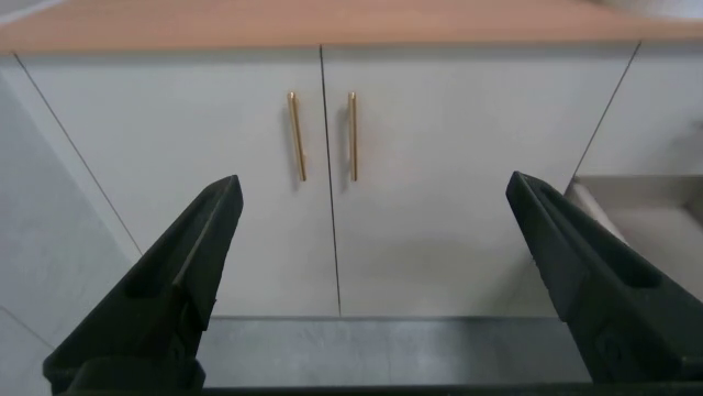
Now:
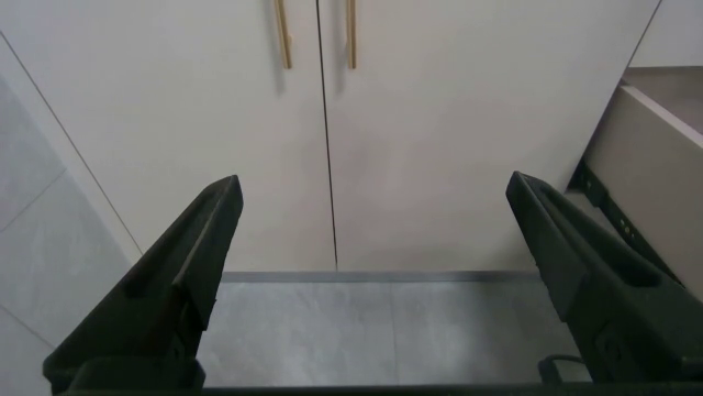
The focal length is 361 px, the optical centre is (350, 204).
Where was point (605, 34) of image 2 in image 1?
[558, 154]
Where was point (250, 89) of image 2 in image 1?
[271, 188]
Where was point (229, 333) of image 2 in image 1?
[245, 366]
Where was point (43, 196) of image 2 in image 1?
[97, 265]
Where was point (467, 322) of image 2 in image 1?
[453, 358]
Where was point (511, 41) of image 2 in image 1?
[482, 158]
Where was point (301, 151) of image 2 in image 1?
[311, 229]
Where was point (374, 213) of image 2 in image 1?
[371, 273]
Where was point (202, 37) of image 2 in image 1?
[234, 154]
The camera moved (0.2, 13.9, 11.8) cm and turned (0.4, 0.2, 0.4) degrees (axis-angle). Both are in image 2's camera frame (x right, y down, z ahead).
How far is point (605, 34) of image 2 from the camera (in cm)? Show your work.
Match in image 1: (558, 154)
Lens distortion: small
Corrected for the turn = (558, 154) rotated by (-0.4, -0.2, -0.4) degrees = (556, 155)
Disparity in y = 155 - 34 = 121 px
Pixels from centre = 155 - 204 = -49 px
Depth = (focal length * move down - pixels from centre * move ahead) / disparity = (361 * 13.9 - (-49) * 11.8) / 121 = (5017.9 - (-578.2)) / 121 = 5596.1 / 121 = 46.2 cm
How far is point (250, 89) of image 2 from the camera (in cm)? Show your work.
Match in image 1: (271, 188)
Lens distortion: small
Corrected for the turn = (271, 188) rotated by (-0.4, -0.2, -0.4) degrees = (270, 191)
Disparity in y = 191 - 89 = 102 px
Pixels from centre = 191 - 204 = -13 px
Depth = (focal length * move down - pixels from centre * move ahead) / disparity = (361 * 13.9 - (-13) * 11.8) / 102 = (5017.9 - (-153.4)) / 102 = 5171.3 / 102 = 50.7 cm
